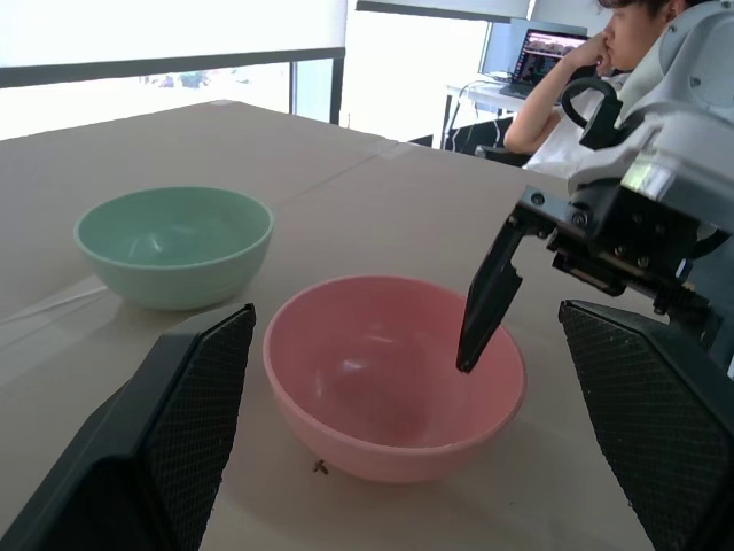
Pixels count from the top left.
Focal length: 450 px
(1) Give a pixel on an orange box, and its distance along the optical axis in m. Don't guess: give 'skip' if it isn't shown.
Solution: skip
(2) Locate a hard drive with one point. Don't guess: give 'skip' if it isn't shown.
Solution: skip
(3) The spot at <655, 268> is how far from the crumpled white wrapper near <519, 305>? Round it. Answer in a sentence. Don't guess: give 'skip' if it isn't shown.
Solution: skip
